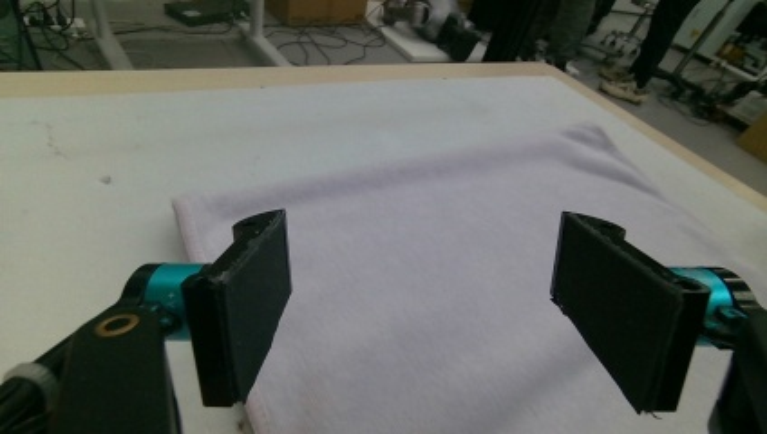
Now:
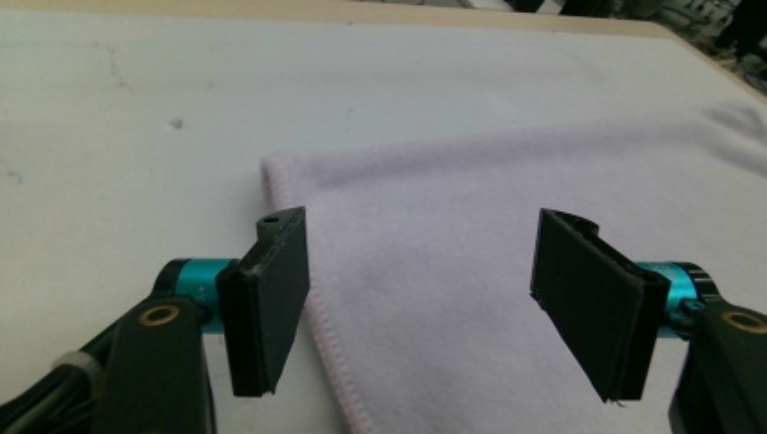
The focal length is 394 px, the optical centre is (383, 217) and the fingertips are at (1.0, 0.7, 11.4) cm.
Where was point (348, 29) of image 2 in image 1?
[260, 92]
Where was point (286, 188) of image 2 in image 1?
[192, 220]
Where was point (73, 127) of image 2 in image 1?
[13, 190]
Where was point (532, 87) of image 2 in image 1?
[419, 126]
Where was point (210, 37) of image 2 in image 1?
[137, 108]
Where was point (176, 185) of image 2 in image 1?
[104, 227]
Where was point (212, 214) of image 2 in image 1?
[135, 247]
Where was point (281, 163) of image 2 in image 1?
[186, 201]
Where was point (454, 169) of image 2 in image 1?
[341, 195]
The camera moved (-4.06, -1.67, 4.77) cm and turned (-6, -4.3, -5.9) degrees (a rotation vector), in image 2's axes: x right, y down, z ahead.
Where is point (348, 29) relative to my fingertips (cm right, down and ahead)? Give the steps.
In image 1: (260, 92)
Lens distortion: small
Without the rotation = (260, 92) rotated by (6, 4.3, 5.9) degrees = (303, 37)
Disparity in x = 303 − 348 = -45 px
Pixels from centre = 303 − 383 = -80 px
Depth = (focal length × move right − pixels from centre × move ahead) ÷ disparity = (394 × (-4.06) − (-80) × 4.77) ÷ (-45) = (-1599.64 − (-381.6)) ÷ (-45) = -1218.04 ÷ (-45) = 27.1 cm
Right of the camera = (x − centre x) × depth ÷ focal length = (348 − 383) × 27.1 ÷ 394 = -2.4 cm
Down from the camera = (y − centre y) × depth ÷ focal length = (29 − 217) × 27.1 ÷ 394 = -12.9 cm
Offset = (right, down, depth) − fingertips = (-2.4, -12.9, 27.1) − (1.0, 0.7, 11.4) = (-3.4, -13.6, 15.7) cm
If I closed now, would that point be between the fingertips? no
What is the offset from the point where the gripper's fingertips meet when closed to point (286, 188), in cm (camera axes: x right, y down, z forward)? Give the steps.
In image 1: (192, 220)
Lens distortion: small
Without the rotation = (192, 220) rotated by (6, 4.3, 5.9) degrees = (229, 162)
Disparity in x = 229 − 286 = -57 px
Pixels from centre = 229 − 383 = -154 px
Depth = (focal length × move right − pixels from centre × move ahead) ÷ disparity = (394 × (-4.06) − (-154) × 4.77) ÷ (-57) = (-1599.64 − (-734.58)) ÷ (-57) = -865.06 ÷ (-57) = 15.2 cm
Right of the camera = (x − centre x) × depth ÷ focal length = (286 − 383) × 15.2 ÷ 394 = -3.7 cm
Down from the camera = (y − centre y) × depth ÷ focal length = (188 − 217) × 15.2 ÷ 394 = -1.1 cm
Offset = (right, down, depth) − fingertips = (-3.7, -1.1, 15.2) − (1.0, 0.7, 11.4) = (-4.7, -1.8, 3.8) cm
If I closed now, would that point be between the fingertips? no
